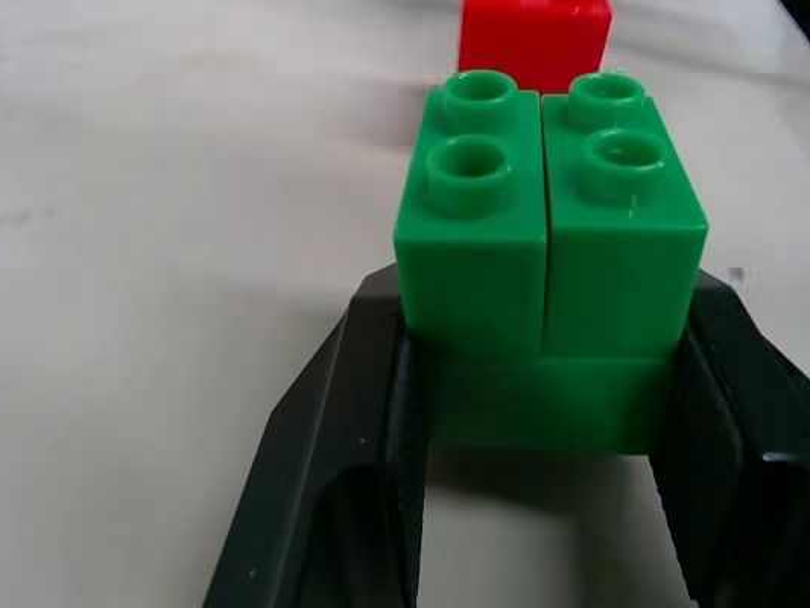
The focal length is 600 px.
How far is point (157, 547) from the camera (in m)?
0.073
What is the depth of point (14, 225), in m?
0.110
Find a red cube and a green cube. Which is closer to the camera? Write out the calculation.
Red cube: at (531, 9), depth ≈ 12.0 cm
Green cube: at (538, 243), depth ≈ 6.4 cm
Comparison: 6.4 < 12.0
Answer: green cube
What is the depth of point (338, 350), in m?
0.071
